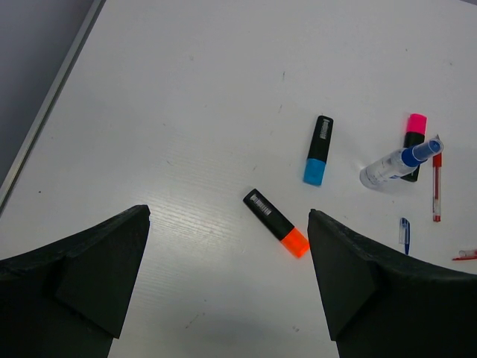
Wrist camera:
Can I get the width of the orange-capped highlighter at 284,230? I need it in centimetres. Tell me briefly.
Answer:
I'd say 2.5 centimetres.
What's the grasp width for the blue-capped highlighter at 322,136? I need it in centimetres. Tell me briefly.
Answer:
I'd estimate 2.5 centimetres.
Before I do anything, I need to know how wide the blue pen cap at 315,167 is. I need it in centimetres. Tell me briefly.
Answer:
Close to 2.6 centimetres.
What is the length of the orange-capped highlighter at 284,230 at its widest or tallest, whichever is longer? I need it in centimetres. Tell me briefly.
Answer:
Best guess, 10.3 centimetres.
